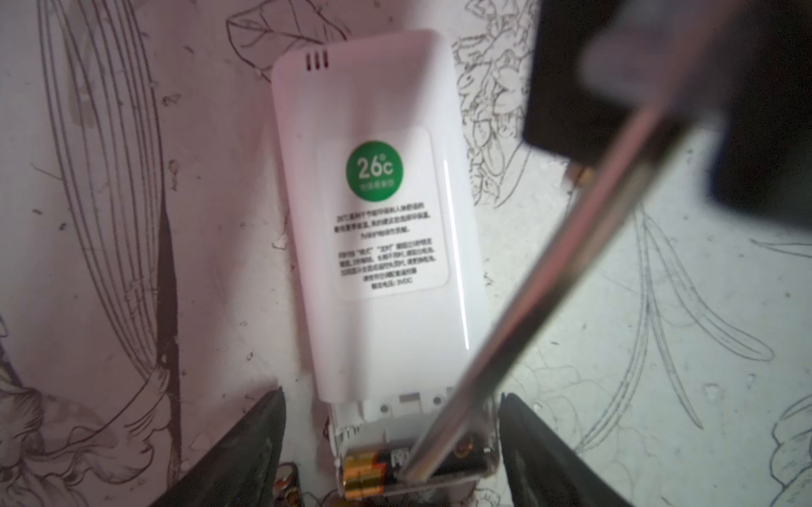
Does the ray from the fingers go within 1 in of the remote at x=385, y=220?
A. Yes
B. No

B

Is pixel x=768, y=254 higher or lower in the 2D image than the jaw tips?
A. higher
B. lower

A

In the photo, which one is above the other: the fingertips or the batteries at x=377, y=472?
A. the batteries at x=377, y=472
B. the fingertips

B

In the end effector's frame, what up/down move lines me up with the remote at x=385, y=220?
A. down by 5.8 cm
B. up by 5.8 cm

B

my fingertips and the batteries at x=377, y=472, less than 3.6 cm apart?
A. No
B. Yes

B

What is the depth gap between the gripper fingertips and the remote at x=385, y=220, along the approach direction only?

1.3 cm

